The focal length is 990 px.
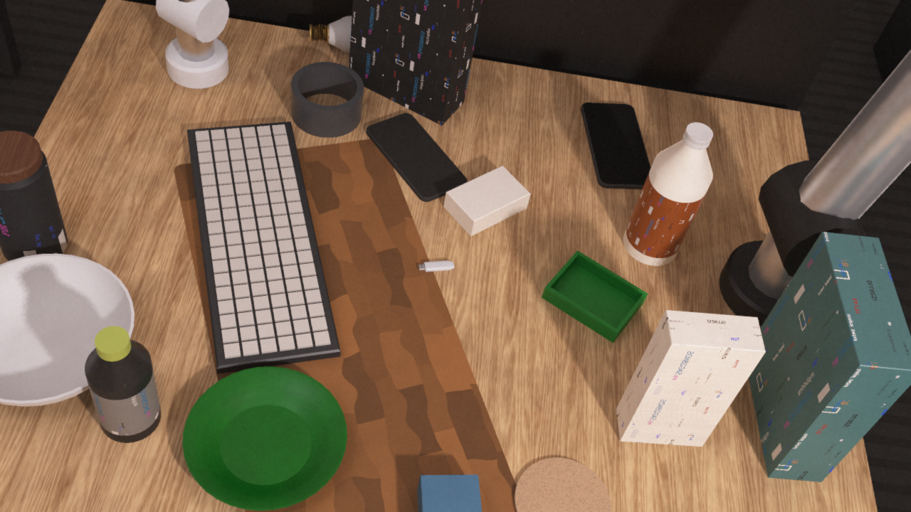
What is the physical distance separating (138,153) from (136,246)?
0.486 ft

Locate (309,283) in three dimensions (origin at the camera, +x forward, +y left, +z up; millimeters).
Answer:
(1109, 164, -31)

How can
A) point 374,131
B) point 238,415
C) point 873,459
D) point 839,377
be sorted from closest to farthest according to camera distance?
1. point 839,377
2. point 238,415
3. point 374,131
4. point 873,459

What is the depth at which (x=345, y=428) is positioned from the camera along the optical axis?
0.995m

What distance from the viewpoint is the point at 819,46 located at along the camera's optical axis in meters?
1.392

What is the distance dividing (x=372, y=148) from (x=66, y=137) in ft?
1.238

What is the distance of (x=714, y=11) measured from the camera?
1363 millimetres

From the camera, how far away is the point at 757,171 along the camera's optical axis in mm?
1349

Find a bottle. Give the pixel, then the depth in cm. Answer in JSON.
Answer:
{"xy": [122, 386], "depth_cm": 90.5}

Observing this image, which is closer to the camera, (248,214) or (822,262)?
(822,262)

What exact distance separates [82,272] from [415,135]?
0.454 m

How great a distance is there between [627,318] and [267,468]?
0.436 meters

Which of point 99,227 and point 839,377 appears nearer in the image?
point 839,377

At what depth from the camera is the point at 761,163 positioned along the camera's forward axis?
1.360 metres

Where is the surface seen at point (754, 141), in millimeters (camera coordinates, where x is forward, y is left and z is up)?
(1386, -418, 160)

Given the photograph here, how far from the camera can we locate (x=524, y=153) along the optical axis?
51.63 inches

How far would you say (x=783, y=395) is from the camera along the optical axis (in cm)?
103.1

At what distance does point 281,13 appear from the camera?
143.5cm

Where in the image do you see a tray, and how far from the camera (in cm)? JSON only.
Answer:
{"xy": [594, 296], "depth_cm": 117.0}
